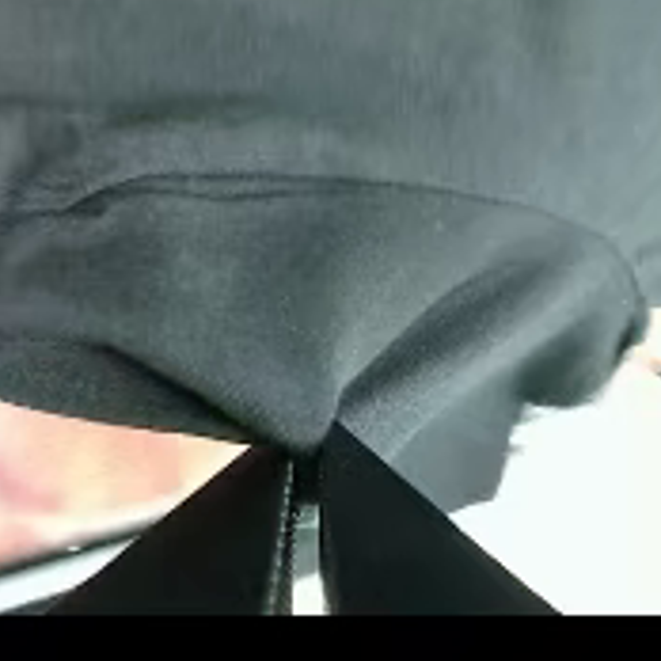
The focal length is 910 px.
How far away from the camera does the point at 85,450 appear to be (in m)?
0.222

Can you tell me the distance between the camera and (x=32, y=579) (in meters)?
0.234

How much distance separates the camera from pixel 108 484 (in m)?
0.232

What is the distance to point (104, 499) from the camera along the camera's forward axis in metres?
0.234

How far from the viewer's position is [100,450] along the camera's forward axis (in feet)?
0.737

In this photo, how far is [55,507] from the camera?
226mm

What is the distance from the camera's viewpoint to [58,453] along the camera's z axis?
0.715 ft

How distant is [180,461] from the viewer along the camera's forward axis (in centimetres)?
24.3

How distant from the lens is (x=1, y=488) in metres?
0.214
